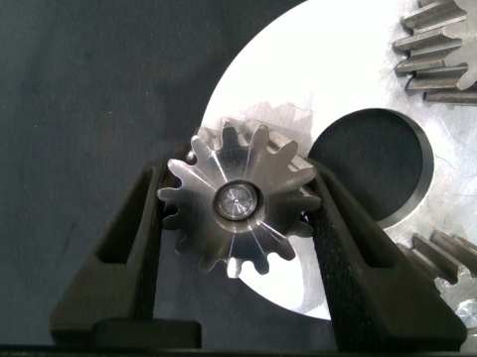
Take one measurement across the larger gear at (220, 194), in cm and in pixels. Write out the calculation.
Actual size ≈ 5.0 cm
Edge pixels: (158, 191), (319, 200)
Apparent size = √((319 − 158)² + (200 − 191)²) = 161 px
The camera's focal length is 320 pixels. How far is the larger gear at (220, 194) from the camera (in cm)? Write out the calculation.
Distance = focal length × actual size / apparent size = 320 × 5.0 / 161 = 9.9 cm
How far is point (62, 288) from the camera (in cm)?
14.8
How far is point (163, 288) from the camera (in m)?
0.15
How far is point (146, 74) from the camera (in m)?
0.12
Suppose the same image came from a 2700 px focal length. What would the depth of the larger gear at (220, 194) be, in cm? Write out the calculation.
Distance = focal length × actual size / apparent size = 2700 × 5.0 / 161 = 83.9 cm
